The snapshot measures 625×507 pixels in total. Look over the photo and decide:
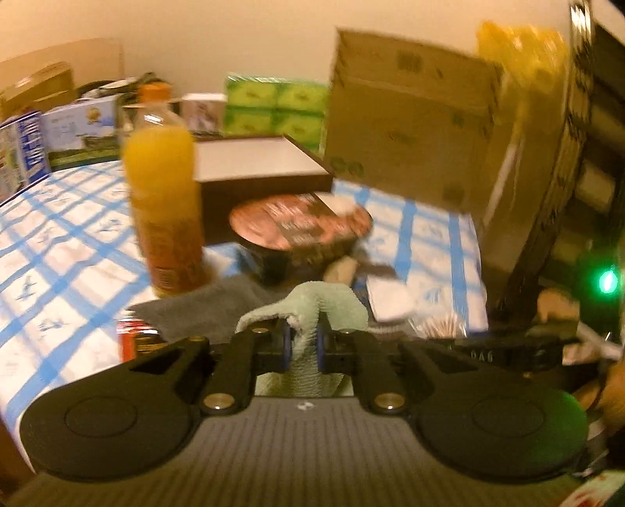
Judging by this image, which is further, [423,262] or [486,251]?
[486,251]

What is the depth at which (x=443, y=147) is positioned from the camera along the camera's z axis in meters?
0.61

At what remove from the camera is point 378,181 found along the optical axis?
0.72 meters

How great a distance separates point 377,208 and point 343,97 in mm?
284

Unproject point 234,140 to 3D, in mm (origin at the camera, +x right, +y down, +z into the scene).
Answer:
(-162, -243, 621)

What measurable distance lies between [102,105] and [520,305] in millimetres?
1671

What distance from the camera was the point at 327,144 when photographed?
72.8 cm

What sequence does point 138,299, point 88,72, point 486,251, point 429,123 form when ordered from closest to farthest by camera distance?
point 138,299, point 429,123, point 486,251, point 88,72

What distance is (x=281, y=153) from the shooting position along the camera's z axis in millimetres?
683

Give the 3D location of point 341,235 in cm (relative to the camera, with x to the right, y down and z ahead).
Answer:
(4.9, -1.6, 39.2)

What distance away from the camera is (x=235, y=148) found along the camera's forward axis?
63.2 cm

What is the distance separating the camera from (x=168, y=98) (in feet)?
0.84

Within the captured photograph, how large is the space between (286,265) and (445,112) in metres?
0.51

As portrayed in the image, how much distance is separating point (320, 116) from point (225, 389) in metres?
0.74

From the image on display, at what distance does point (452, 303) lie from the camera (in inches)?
16.68

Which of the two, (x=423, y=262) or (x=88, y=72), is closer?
(x=423, y=262)

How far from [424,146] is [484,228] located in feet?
1.89

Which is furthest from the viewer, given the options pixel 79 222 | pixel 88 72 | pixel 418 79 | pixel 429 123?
pixel 88 72

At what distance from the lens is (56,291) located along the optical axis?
0.33 metres

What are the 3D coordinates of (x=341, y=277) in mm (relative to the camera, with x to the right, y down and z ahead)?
(47, 39, 380)

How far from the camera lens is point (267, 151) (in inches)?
26.36

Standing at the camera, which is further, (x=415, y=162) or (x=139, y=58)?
(x=139, y=58)

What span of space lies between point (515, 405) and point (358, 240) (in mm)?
364
